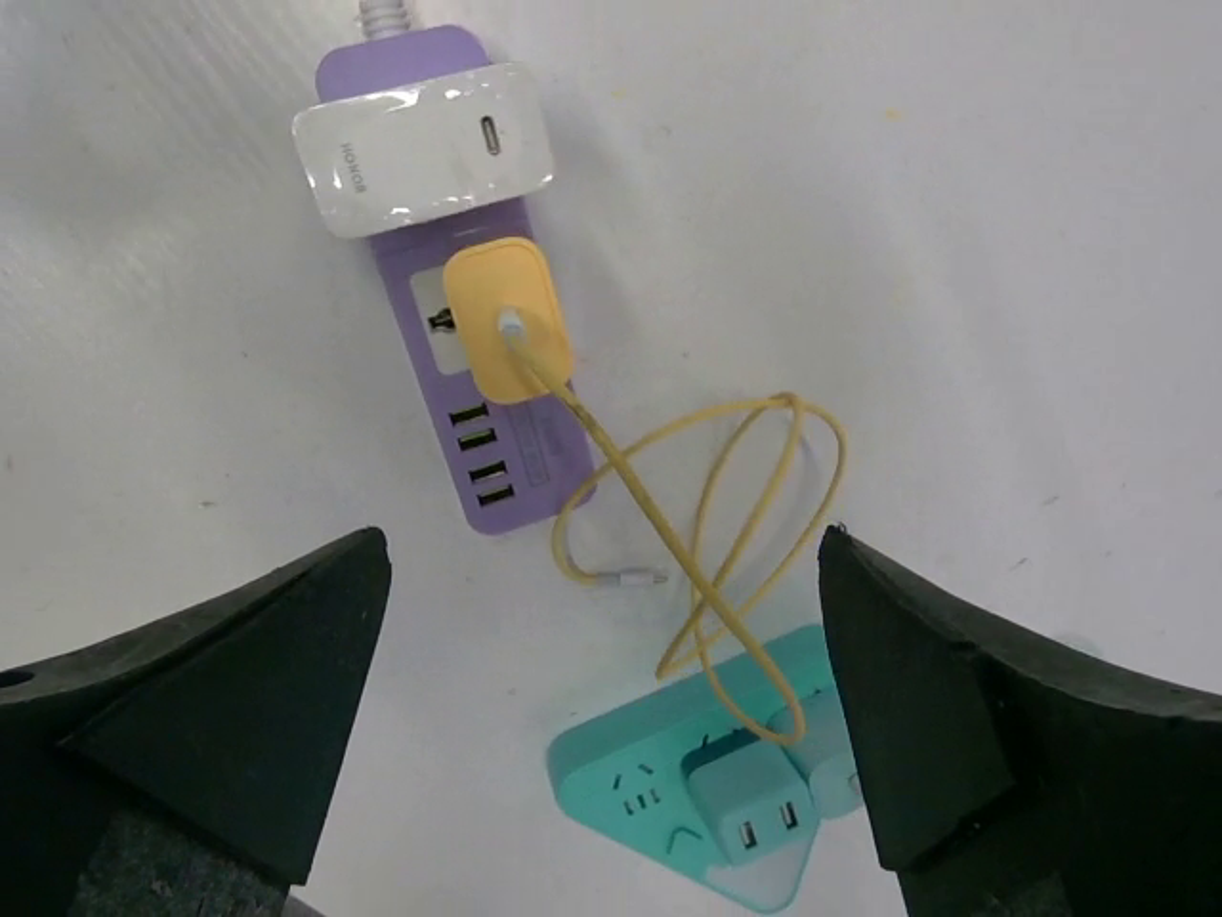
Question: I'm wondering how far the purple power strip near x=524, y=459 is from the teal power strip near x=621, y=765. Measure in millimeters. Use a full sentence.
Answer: Measured in 3D, the distance from the teal power strip near x=621, y=765 to the purple power strip near x=524, y=459 is 152 mm.

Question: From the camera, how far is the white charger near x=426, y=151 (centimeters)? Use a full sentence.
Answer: Along the camera's viewing axis, the white charger near x=426, y=151 is 16.4 cm out.

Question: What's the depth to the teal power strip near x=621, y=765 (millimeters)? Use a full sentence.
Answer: Seen from the camera, the teal power strip near x=621, y=765 lies at a depth of 324 mm.

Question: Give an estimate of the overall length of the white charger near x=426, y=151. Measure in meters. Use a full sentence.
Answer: The longest measurement of the white charger near x=426, y=151 is around 0.053 m.

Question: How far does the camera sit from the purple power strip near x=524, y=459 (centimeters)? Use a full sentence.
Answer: The purple power strip near x=524, y=459 has a depth from the camera of 25.7 cm.

